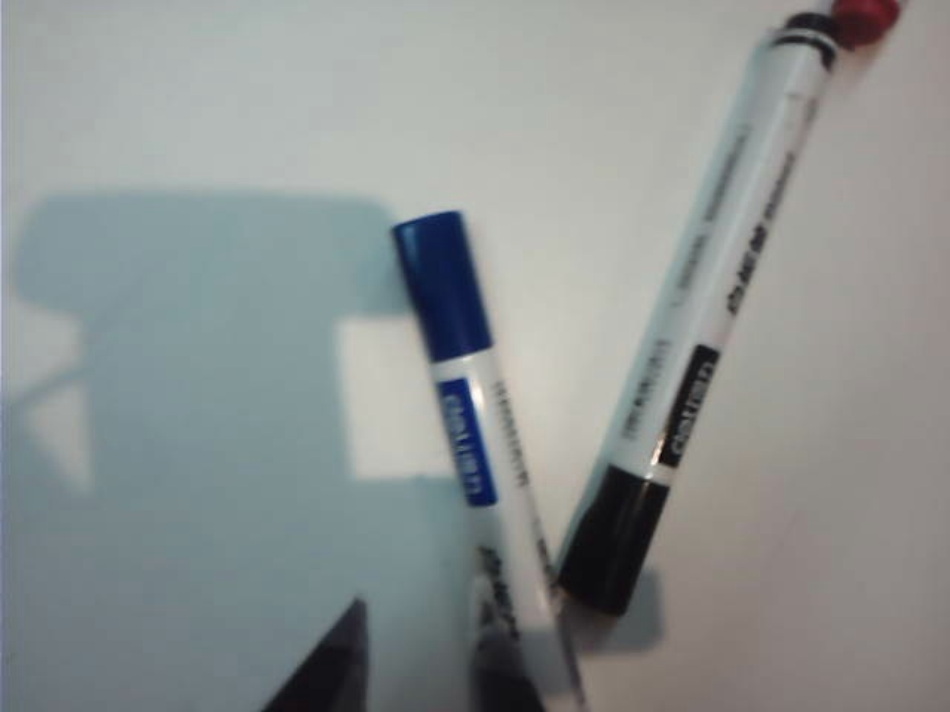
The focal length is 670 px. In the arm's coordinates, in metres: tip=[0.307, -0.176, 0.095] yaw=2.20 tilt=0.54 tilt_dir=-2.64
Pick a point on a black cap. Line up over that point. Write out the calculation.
Black cap: at (609, 548)
Going straight down, the gripper lands at: (426, 524)
Gap right in the image ≈ 0.041 m
Gap up in the image ≈ -0.003 m
Image right, in the arm's axes = (cos(yaw), sin(yaw)) = (cos(2.20), sin(2.20)) = (-0.589, 0.808)
Image up, in the arm's axes = (-sin(yaw), cos(yaw)) = (-0.808, -0.589)
Move = gap right · image right + gap up · image up = 0.041 · (-0.589, 0.808) + (-0.003) · (-0.808, -0.589) = (-0.022, 0.035) m
Target = tip + move = (0.307, -0.176) + (-0.022, 0.035) = (0.285, -0.141) m
Distance to move = √((-0.022)² + 0.035²) = 0.041 m
Lined up before the move (within 0.02 m)? 0.041 ≥ 0.02, so no
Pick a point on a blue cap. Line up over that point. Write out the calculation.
Blue cap: at (431, 244)
Going straight down, the gripper lands at: (426, 524)
Gap right in the image ≈ -0.001 m
Gap up in the image ≈ 0.064 m
Image right, in the arm's axes = (cos(yaw), sin(yaw)) = (cos(2.20), sin(2.20)) = (-0.589, 0.808)
Image up, in the arm's axes = (-sin(yaw), cos(yaw)) = (-0.808, -0.589)
Move = gap right · image right + gap up · image up = -0.001 · (-0.589, 0.808) + 0.064 · (-0.808, -0.589) = (-0.051, -0.039) m
Target = tip + move = (0.307, -0.176) + (-0.051, -0.039) = (0.256, -0.215) m
Distance to move = √((-0.051)² + (-0.039)²) = 0.064 m
Lined up before the move (within 0.02 m)? 0.064 ≥ 0.02, so no
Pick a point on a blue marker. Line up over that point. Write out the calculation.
Blue marker: at (512, 559)
Going straight down, the gripper lands at: (426, 524)
Gap right in the image ≈ 0.019 m
Gap up in the image ≈ -0.006 m
Image right, in the arm's axes = (cos(yaw), sin(yaw)) = (cos(2.20), sin(2.20)) = (-0.589, 0.808)
Image up, in the arm's axes = (-sin(yaw), cos(yaw)) = (-0.808, -0.589)
Move = gap right · image right + gap up · image up = 0.019 · (-0.589, 0.808) + (-0.006) · (-0.808, -0.589) = (-0.006, 0.019) m
Target = tip + move = (0.307, -0.176) + (-0.006, 0.019) = (0.301, -0.157) m
Distance to move = √((-0.006)² + 0.019²) = 0.01992 m
Lined up before the move (within 0.02 m)? 0.01992 < 0.02, so yes
